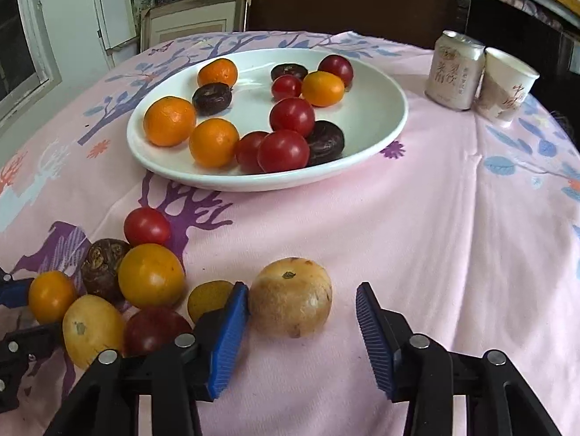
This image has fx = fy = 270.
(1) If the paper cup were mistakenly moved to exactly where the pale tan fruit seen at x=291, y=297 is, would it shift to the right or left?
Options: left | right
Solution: left
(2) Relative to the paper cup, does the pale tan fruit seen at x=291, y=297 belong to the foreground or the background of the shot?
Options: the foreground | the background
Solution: the foreground
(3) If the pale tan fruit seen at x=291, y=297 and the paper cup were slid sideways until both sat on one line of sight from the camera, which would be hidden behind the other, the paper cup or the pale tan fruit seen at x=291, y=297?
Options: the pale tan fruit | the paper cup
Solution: the paper cup
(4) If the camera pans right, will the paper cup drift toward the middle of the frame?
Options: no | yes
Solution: yes
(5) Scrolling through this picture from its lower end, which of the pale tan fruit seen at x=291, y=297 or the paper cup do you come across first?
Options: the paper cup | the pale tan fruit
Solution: the pale tan fruit
